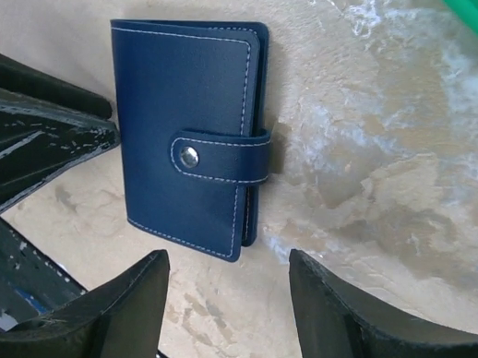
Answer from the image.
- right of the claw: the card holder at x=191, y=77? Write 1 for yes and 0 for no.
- 0
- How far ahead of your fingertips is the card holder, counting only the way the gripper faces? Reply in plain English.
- 5.7cm or so.
